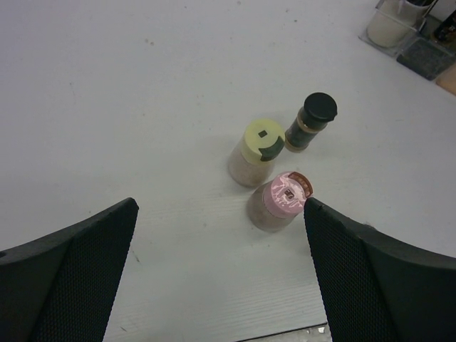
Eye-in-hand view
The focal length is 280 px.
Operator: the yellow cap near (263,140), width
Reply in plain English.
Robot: Just about 46 millimeters.
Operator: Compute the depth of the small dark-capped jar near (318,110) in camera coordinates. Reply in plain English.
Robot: 330 millimeters or so.
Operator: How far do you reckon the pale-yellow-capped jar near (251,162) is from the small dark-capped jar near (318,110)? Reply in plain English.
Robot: Around 102 millimeters.
